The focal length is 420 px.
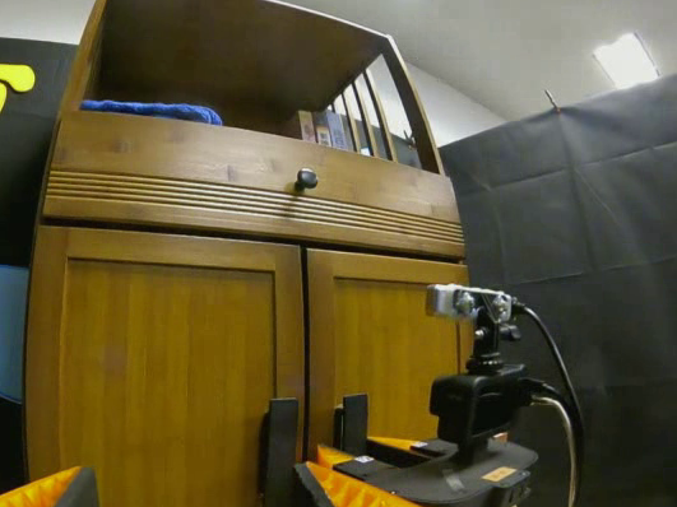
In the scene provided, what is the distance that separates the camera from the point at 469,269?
4.662ft

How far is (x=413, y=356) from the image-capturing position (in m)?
0.519

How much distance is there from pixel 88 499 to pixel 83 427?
233 millimetres

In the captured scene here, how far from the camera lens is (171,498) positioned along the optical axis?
30.7cm

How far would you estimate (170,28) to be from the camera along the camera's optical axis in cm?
65.8

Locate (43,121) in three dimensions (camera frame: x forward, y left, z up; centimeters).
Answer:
(71.0, 63.6, 37.0)

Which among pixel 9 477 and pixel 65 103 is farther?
pixel 9 477

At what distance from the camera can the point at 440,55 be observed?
2334 mm

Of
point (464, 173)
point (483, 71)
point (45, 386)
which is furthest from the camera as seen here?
point (483, 71)

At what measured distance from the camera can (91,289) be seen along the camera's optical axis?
1.051 feet

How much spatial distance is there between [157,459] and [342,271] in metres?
0.307

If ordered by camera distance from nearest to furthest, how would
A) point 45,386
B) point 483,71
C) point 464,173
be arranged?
point 45,386, point 464,173, point 483,71

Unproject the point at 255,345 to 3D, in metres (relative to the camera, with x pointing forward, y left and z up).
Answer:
(0.399, 0.081, -0.107)

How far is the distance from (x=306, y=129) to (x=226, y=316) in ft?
2.005

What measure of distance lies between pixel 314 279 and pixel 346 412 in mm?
169

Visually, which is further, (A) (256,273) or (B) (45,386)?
(A) (256,273)

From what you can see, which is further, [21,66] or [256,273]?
[21,66]

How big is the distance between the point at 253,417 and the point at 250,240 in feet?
0.703

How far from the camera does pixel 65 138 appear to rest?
346mm

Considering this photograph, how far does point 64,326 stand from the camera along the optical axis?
0.295m

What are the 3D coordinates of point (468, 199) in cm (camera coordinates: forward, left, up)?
(148.4, -50.3, 22.7)

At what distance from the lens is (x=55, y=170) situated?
1.081ft

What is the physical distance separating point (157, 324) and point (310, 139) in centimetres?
62.4
